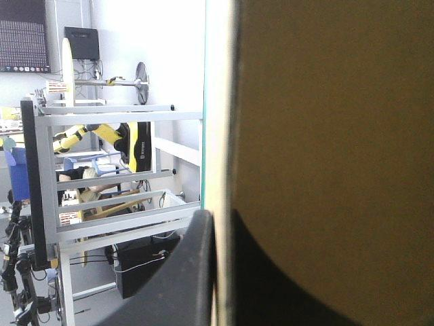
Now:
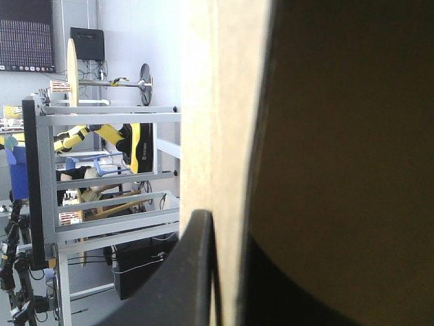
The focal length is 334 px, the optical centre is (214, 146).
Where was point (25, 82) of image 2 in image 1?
[20, 83]
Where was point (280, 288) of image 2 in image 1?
on the gripper
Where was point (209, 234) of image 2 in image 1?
on the gripper
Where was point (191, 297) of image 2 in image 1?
on the gripper
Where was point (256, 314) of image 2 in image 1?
on the gripper
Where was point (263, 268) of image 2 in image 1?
on the gripper
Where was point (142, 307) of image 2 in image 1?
on the gripper
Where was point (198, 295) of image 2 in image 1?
on the gripper
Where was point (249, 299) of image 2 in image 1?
on the gripper
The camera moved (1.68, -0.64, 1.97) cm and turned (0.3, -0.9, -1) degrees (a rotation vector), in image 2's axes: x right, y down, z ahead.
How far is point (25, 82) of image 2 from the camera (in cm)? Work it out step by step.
Match in image 1: (20, 83)
Lens distortion: small
With the camera's turn undone = (20, 83) rotated by (-0.3, 0.9, 1) degrees = (28, 82)
Parallax in x = 28 - 25 = 3 px, too small to triangulate
Depth ~ 386.5 cm
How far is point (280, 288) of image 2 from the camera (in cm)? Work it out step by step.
Match in image 1: it moves with the camera, so can't triangulate
Depth ~ 7.0 cm
